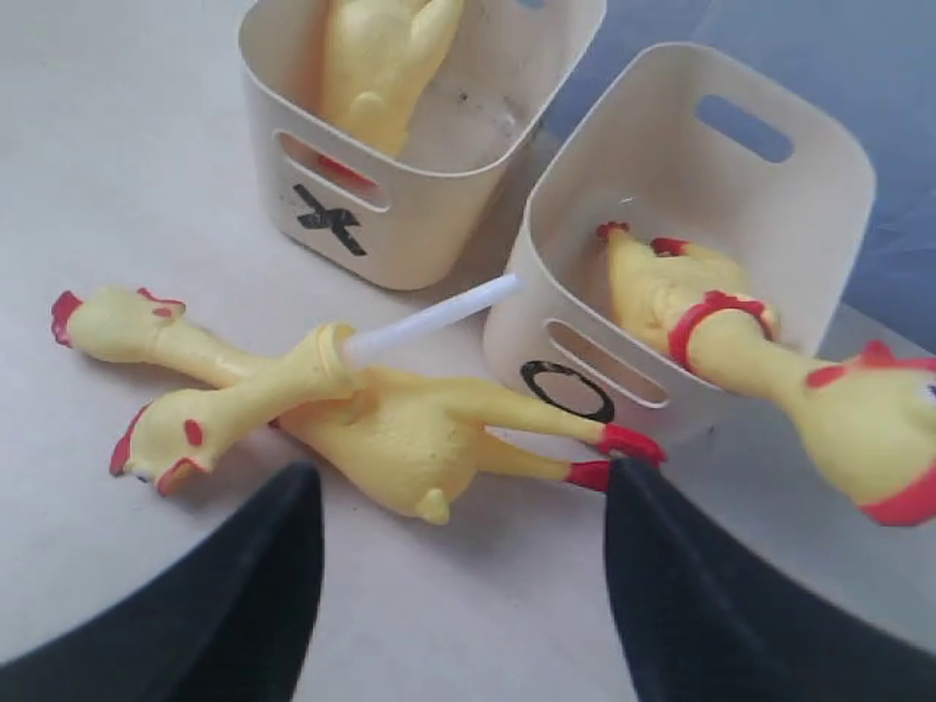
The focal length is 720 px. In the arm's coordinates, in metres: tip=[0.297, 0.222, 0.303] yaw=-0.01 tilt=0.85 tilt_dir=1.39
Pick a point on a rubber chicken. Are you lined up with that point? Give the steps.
Rubber chicken: pixel (863, 413)
Going straight down, the gripper lands at: (339, 638)
Offset right in the image: about 0.163 m
Offset up in the image: about 0.063 m
Image right, in the arm's axes = (cos(yaw), sin(yaw)) = (cos(-0.01), sin(-0.01)) = (1.000, -0.010)
Image up, in the arm's axes = (-sin(yaw), cos(yaw)) = (0.010, 1.000)
Move = offset right * image right + offset up * image up = 0.163 * (1.000, -0.010) + 0.063 * (0.010, 1.000) = (0.164, 0.061) m
Target = tip + move = (0.297, 0.222) + (0.164, 0.061) = (0.461, 0.283) m
Distance to move = sqrt(0.164^2 + 0.061^2) = 0.175 m
Lined up (within 0.02 m)? 0.175 >= 0.02, so no
